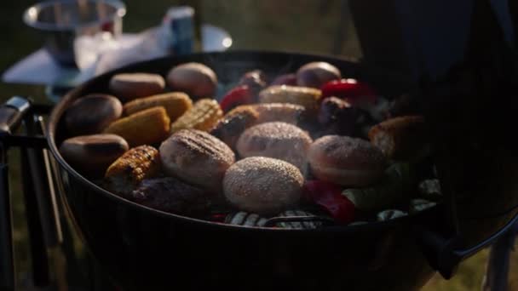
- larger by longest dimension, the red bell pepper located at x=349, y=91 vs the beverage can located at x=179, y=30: The beverage can
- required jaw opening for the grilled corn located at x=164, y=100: 0.05 metres
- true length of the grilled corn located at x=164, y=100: 0.12 metres
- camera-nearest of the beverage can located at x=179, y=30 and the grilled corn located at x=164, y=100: The grilled corn
